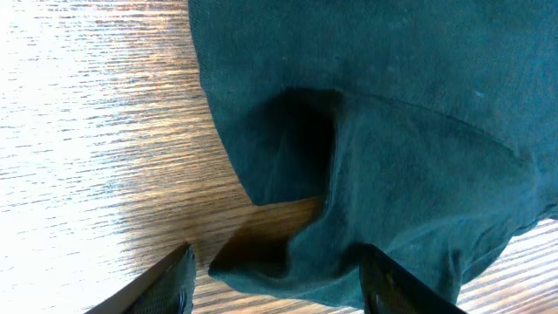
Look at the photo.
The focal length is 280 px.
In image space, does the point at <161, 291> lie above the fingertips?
No.
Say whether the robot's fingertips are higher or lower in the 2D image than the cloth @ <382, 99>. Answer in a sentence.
In the 2D image, the robot's fingertips appear lower than the cloth @ <382, 99>.
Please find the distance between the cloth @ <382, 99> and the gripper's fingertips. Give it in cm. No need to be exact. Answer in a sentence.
Distance from the claw tips to the cloth @ <382, 99> is estimated at 7 cm.
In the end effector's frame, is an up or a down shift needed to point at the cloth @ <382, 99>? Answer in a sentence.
In the end effector's frame, the vertical direction toward the cloth @ <382, 99> is up.
